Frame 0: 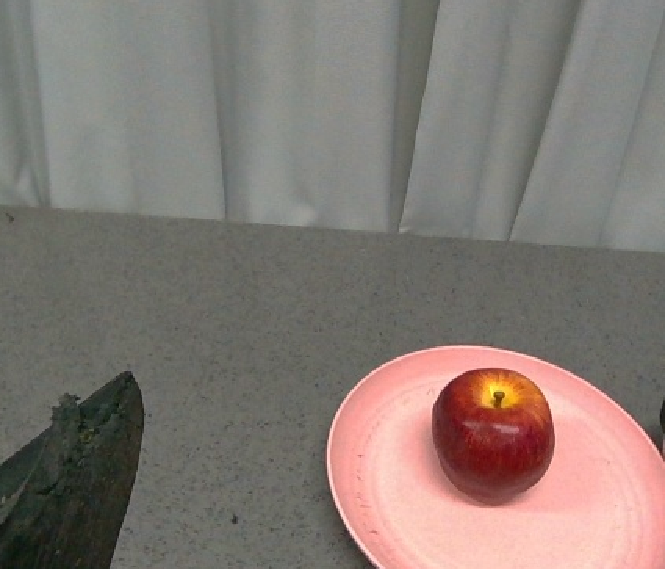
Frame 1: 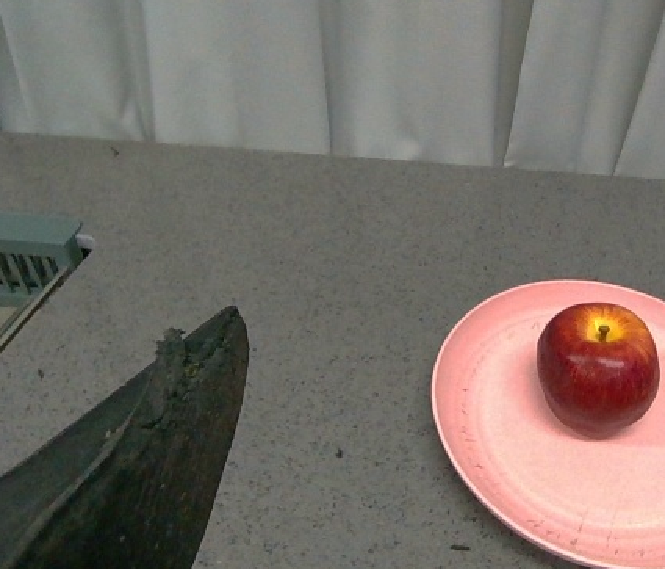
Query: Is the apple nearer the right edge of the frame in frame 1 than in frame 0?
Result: Yes
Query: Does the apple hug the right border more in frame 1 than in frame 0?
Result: Yes
